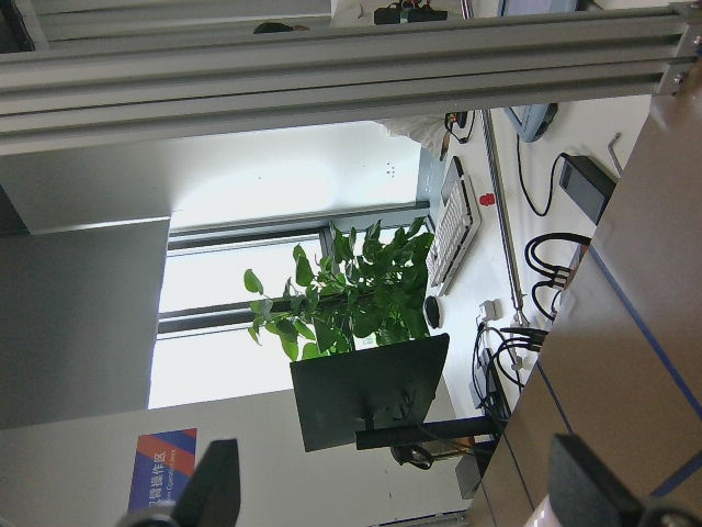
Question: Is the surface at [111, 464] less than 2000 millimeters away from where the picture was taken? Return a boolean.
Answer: false

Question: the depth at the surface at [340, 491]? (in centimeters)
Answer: about 239.9 centimeters

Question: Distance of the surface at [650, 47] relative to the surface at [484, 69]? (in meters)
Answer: about 0.133 meters

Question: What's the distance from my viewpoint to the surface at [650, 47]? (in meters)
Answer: about 0.387 meters

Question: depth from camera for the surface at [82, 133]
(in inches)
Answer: about 14.3 inches

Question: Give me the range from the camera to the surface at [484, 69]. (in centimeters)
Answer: about 37.5 centimeters

